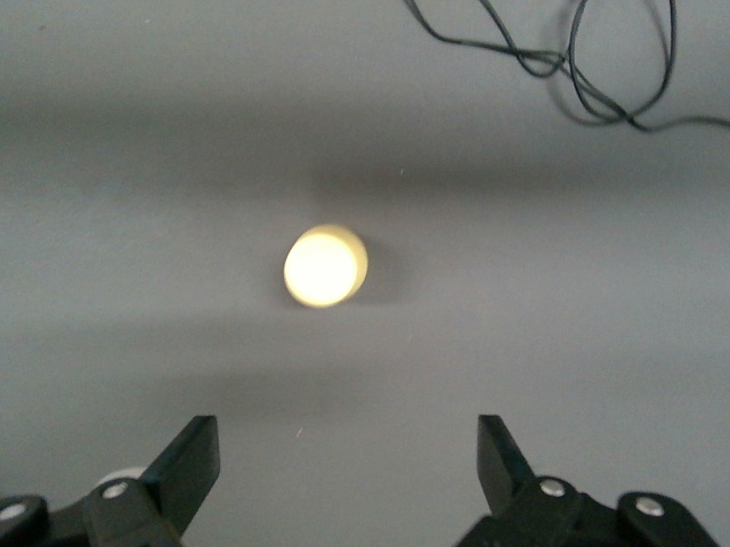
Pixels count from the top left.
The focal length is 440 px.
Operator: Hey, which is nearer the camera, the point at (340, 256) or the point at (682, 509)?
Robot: The point at (682, 509)
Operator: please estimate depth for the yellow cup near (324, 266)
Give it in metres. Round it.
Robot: 0.35 meters
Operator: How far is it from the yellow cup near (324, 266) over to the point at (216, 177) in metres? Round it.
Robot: 0.16 meters
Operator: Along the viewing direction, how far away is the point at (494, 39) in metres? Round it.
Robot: 0.42 meters
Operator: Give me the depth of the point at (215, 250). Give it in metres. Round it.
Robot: 0.44 meters
